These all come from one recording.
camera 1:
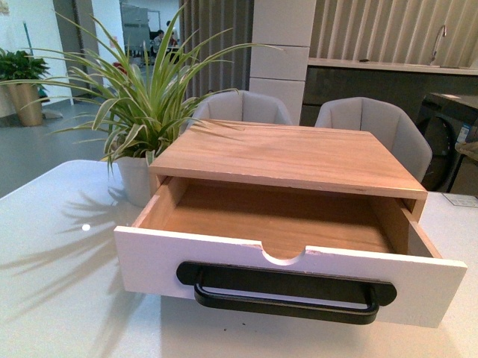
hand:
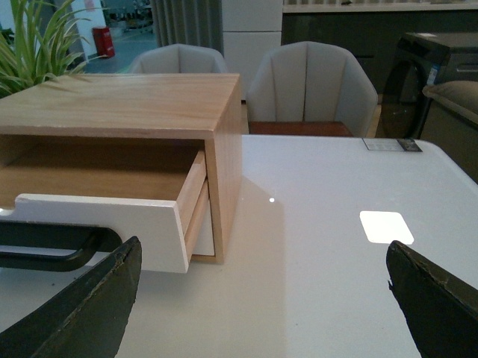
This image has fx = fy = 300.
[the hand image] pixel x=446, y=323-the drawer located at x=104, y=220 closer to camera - Pixel x=446, y=323.
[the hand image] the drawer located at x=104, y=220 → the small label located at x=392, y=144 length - 77.1 cm.
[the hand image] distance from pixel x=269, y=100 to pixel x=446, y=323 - 115.4 cm.
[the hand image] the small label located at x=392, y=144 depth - 79.7 cm.
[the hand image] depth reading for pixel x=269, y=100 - 116.8 cm.
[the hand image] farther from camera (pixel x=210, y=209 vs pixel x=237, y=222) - Pixel x=237, y=222.
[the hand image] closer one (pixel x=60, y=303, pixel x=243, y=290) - Pixel x=60, y=303.
